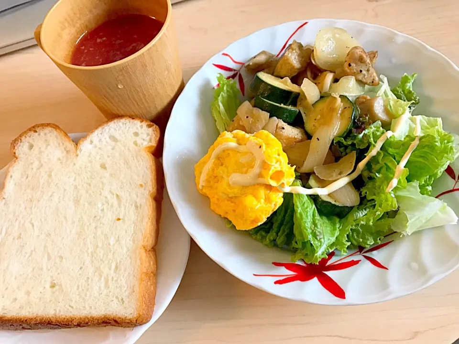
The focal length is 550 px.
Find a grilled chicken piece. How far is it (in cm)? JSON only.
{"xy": [293, 60], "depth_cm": 47.1}
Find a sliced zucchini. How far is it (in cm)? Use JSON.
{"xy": [275, 89], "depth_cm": 45.6}
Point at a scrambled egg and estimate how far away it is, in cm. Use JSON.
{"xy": [242, 162], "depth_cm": 40.8}
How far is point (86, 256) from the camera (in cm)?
44.6
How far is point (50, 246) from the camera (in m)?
0.45
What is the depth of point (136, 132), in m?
0.48
